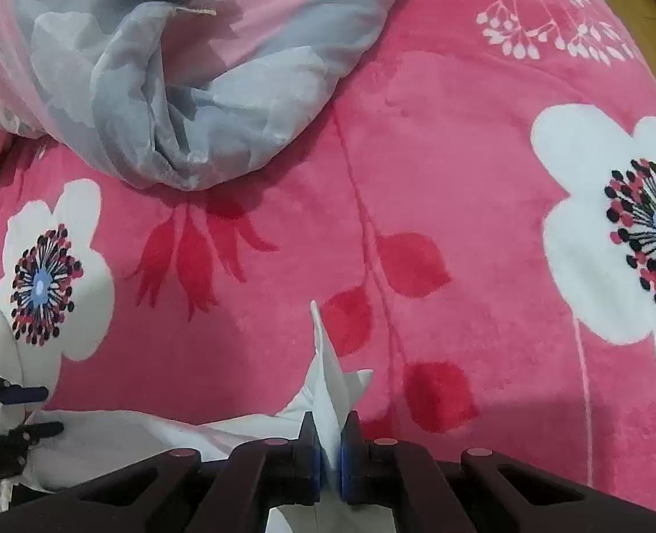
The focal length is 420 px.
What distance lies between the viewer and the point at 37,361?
1.148ft

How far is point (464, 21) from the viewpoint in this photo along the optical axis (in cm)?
35.4

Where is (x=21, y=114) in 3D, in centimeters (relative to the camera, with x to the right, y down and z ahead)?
(-32.7, -17.8, 35.8)

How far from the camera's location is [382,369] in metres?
0.263

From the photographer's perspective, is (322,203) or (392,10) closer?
(322,203)

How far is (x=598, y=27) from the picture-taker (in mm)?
321

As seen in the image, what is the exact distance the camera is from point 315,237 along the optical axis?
0.306 metres

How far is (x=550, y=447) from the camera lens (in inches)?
8.69

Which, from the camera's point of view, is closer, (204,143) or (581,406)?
(581,406)

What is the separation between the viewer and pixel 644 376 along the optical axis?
0.715 ft

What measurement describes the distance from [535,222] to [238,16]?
0.293 metres

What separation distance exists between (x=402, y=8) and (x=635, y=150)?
0.845 feet

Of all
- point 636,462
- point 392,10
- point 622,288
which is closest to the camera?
point 636,462

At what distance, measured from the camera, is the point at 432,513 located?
2.42 inches

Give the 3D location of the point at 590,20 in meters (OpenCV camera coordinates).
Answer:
(0.261, -0.263, 0.326)

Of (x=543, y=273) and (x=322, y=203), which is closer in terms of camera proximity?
(x=543, y=273)

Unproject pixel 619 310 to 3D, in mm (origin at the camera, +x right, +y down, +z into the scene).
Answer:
(192, 23, 237)

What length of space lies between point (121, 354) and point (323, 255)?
0.607ft

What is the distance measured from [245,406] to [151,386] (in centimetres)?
8.4

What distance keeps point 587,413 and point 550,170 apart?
172 millimetres

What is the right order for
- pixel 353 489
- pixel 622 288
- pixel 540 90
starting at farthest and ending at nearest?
1. pixel 540 90
2. pixel 622 288
3. pixel 353 489

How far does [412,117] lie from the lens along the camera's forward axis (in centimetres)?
32.5

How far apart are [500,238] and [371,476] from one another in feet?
0.739
